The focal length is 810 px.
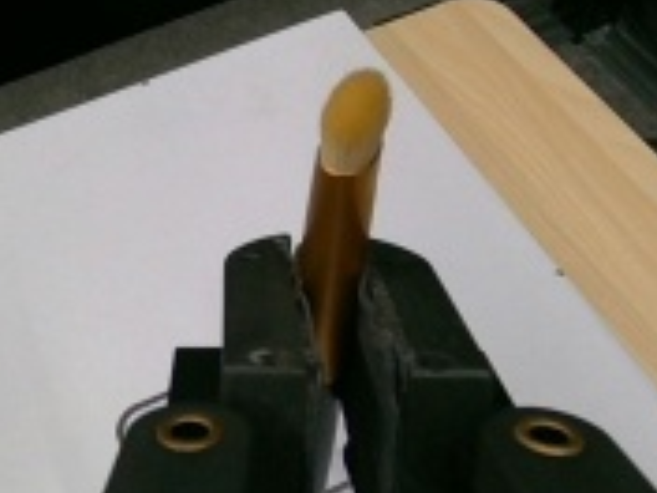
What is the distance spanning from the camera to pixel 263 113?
0.43 meters

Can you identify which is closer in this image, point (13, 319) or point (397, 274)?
point (397, 274)

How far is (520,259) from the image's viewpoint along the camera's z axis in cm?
37.9

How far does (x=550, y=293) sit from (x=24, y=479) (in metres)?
0.24

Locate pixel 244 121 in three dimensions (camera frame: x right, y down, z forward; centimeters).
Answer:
(-4.5, -6.6, 42.4)

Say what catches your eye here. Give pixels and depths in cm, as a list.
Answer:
- thin brush (341, 218): 9.0 cm

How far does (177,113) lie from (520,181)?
0.18 meters

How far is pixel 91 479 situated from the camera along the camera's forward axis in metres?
0.31

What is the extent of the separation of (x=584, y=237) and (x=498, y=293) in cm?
7.5

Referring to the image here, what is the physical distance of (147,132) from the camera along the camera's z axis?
1.371ft

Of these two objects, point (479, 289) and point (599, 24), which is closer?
point (479, 289)

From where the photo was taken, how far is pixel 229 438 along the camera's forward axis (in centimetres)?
7.0

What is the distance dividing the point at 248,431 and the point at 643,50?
1611 millimetres

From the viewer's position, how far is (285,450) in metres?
0.08

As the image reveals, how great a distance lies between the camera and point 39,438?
32.2 cm

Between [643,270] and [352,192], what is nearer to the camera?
[352,192]

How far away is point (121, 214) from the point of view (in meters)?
0.39

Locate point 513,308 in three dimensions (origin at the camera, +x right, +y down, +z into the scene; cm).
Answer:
(7.9, 2.7, 36.5)
